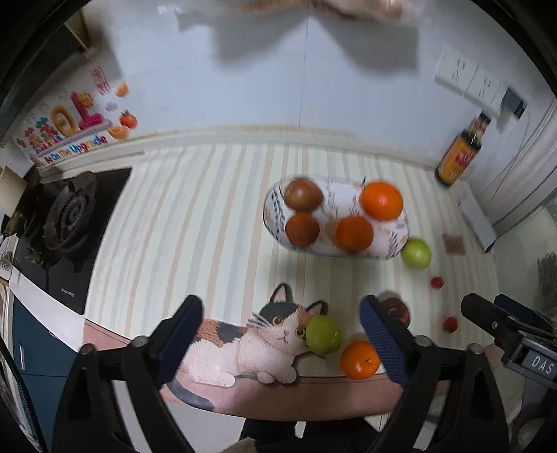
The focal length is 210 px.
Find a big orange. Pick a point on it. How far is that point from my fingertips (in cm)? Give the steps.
Where the fingertips would meet: at (279, 292), depth ≈ 13.1 cm
Big orange: at (354, 231), depth ≈ 32.2 cm
Forward = object depth - fingertip depth = 32.2 - 13.1 = 19.1 cm
Right of the fingertips ≈ 11.8 cm
Down from the fingertips ≈ -4.2 cm
Distance = √(forward² + right² + down²) = √(19.1² + 11.8² + (-4.2)²) = 22.8 cm
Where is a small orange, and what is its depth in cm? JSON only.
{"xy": [360, 360], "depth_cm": 24.6}
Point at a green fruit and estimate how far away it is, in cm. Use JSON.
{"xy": [323, 334], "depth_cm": 26.6}
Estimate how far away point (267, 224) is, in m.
0.354
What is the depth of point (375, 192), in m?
0.335
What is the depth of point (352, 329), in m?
0.308
